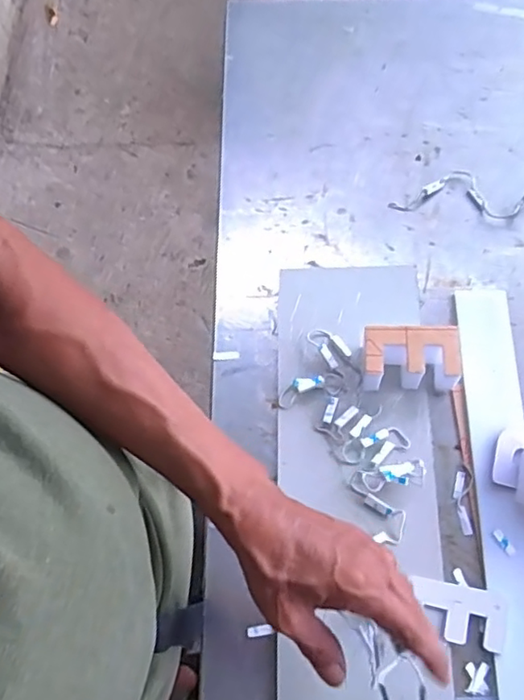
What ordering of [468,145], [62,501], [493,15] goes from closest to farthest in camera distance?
[62,501]
[468,145]
[493,15]

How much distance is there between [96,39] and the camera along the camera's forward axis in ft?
6.104

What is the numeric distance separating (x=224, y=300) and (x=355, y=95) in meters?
0.287

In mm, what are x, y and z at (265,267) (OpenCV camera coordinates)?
(4, -83, 621)

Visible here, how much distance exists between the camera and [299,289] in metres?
0.600

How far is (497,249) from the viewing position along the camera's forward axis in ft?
2.010

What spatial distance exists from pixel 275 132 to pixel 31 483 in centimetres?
52.6

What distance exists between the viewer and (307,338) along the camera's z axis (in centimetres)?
57.8

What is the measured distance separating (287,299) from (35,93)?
4.717ft

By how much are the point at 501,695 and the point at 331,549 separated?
0.716ft

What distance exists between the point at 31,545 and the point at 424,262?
467mm

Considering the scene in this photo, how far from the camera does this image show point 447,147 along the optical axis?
2.204ft

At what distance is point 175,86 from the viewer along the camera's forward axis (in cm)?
178.2

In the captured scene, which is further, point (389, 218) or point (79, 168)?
point (79, 168)

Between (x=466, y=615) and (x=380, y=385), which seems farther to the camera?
(x=380, y=385)

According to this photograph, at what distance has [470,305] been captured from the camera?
1.910 ft

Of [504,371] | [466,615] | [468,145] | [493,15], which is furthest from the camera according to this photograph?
[493,15]

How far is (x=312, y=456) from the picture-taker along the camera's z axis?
0.535 m

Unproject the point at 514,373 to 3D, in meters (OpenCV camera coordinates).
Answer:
(0.235, 0.022, 0.548)

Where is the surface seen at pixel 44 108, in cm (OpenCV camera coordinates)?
(-56.5, -62.5, 166.9)

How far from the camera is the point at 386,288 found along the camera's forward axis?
600 millimetres

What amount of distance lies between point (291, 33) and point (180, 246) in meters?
0.841

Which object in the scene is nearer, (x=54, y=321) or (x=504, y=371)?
(x=54, y=321)
